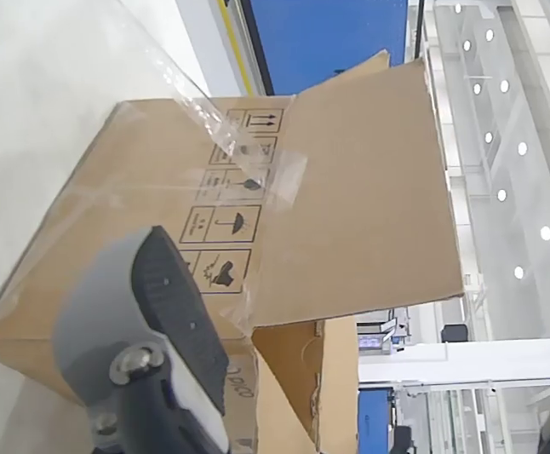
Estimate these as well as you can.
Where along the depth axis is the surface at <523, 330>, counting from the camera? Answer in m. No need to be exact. about 6.9 meters
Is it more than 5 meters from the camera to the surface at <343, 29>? no
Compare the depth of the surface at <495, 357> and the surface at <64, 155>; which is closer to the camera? the surface at <64, 155>
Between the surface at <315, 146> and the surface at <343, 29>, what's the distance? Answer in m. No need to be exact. about 2.5 meters
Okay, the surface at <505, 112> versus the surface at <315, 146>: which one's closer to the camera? the surface at <315, 146>
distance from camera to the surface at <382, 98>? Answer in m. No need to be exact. about 0.3 meters
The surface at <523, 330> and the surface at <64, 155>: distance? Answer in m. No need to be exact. about 8.5 meters
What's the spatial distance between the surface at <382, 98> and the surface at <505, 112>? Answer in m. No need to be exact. about 9.0 meters
